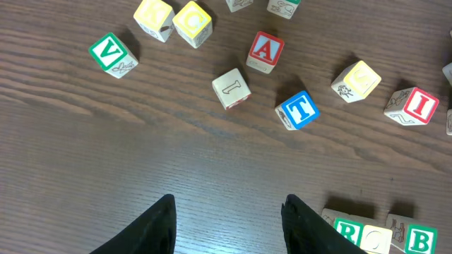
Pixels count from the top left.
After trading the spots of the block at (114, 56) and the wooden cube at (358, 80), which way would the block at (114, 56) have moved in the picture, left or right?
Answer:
right
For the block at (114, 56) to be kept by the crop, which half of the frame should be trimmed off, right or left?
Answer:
right
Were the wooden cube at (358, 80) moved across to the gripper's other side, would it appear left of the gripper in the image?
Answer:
yes
